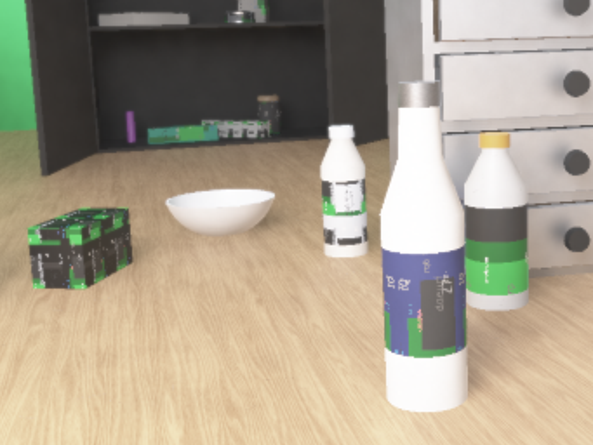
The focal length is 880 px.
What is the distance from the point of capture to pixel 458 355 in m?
0.624

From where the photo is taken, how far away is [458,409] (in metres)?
0.625

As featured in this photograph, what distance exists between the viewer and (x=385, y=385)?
2.228 feet

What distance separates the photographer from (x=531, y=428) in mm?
585

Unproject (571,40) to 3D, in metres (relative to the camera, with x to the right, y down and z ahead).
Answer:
(0.290, -0.192, 0.901)

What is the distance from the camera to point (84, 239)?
1.010 metres

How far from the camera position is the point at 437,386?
621mm

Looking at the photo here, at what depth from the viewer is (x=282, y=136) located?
2498mm

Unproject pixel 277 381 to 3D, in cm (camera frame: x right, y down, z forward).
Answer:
(-1.4, 12.4, 70.3)

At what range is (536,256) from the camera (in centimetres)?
93.0

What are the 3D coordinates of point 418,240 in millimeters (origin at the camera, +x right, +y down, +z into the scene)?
(83, 13, 601)

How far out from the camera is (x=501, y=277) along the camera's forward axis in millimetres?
834
